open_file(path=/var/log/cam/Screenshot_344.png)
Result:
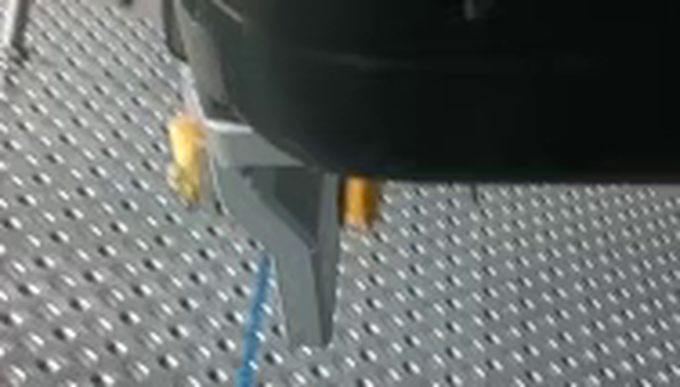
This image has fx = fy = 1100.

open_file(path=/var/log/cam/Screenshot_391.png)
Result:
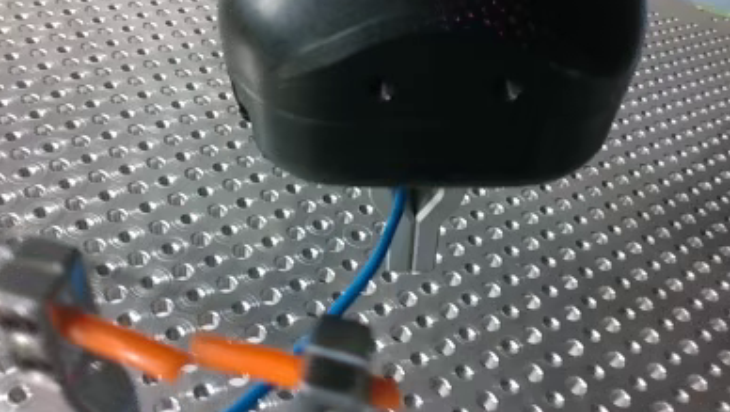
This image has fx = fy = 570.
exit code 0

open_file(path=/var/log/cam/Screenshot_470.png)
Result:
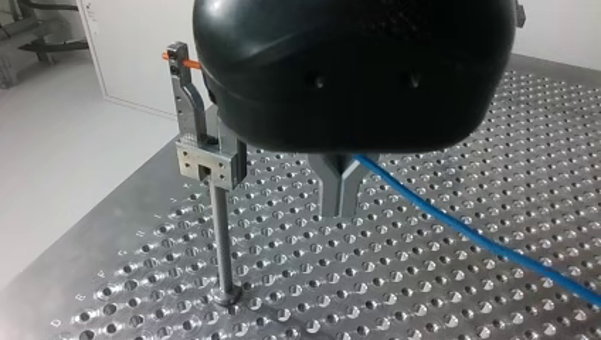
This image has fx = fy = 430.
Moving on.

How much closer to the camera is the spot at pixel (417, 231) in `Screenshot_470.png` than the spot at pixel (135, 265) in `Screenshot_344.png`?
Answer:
142 mm
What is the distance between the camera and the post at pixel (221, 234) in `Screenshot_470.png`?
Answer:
About 245 mm
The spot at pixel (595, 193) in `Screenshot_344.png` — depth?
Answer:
About 697 mm
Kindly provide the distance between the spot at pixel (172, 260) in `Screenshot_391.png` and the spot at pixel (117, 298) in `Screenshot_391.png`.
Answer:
About 27 mm
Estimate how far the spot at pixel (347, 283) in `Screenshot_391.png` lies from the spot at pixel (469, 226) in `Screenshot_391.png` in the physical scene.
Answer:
About 82 mm
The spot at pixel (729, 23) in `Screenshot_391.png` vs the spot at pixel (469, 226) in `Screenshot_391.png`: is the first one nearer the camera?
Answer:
No
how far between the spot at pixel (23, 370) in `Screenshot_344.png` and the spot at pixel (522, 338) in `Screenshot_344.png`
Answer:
About 236 mm
